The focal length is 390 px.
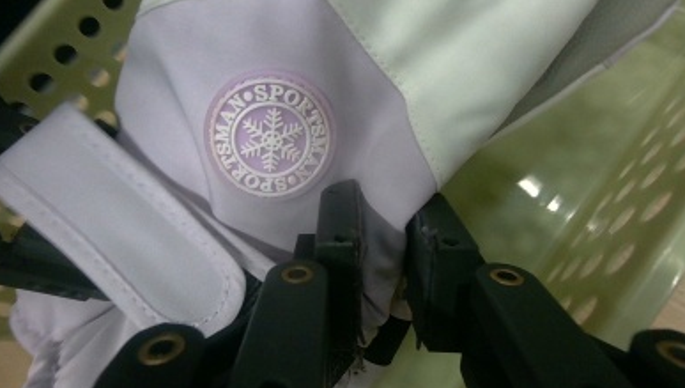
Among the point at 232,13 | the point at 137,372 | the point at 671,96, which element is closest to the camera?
the point at 137,372

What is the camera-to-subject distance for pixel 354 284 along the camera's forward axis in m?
0.074

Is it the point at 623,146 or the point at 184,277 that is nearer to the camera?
the point at 184,277

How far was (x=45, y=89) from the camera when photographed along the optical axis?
6.21 inches

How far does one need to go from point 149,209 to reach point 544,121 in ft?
0.508

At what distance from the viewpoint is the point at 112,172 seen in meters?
0.086

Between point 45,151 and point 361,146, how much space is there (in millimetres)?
71

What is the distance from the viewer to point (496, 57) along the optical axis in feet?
0.274

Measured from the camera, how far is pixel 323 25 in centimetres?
8.5

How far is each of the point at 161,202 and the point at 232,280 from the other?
0.081 ft

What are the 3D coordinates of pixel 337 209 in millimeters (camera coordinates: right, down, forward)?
(-1, 3, 84)

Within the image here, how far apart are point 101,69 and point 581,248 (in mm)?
209

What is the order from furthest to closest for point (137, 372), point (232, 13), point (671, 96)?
point (671, 96) → point (232, 13) → point (137, 372)

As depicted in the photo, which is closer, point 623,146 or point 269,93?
point 269,93

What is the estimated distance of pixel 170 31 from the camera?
0.087 m

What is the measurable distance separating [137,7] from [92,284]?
128mm

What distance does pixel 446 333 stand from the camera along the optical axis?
79mm

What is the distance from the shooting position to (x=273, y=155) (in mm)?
91

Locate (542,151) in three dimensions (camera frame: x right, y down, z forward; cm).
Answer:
(8.4, -1.8, 16.1)

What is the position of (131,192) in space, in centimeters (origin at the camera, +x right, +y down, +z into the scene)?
(-4.8, 0.0, 8.7)

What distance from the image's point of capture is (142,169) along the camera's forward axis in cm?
8.8

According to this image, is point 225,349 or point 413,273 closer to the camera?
point 225,349
